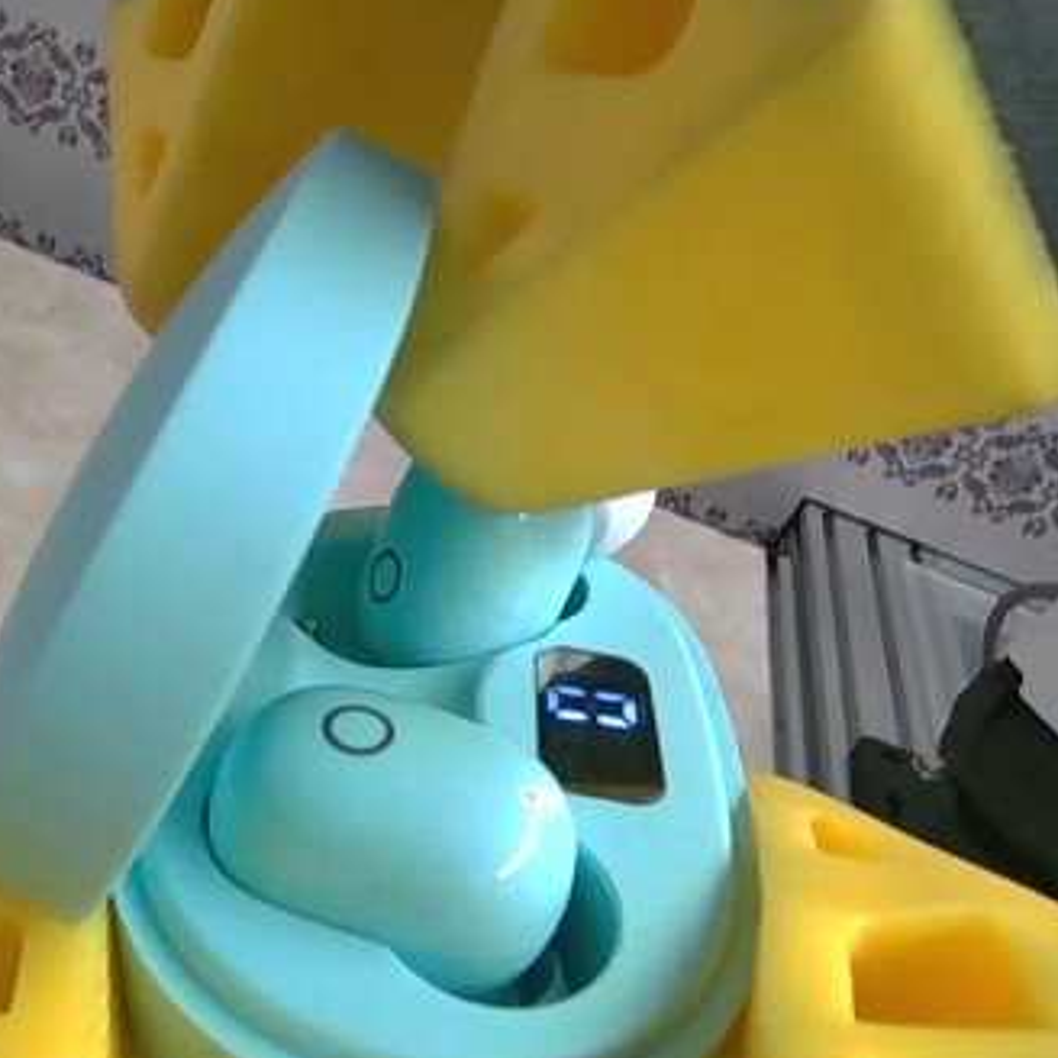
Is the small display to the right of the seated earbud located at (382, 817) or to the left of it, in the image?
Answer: right
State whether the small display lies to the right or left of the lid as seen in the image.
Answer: right
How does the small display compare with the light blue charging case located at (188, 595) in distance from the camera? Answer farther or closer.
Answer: farther
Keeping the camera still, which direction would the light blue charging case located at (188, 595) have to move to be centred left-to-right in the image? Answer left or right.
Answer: right
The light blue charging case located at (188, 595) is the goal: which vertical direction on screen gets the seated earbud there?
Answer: up
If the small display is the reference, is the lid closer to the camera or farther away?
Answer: closer
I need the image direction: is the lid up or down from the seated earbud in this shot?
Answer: up
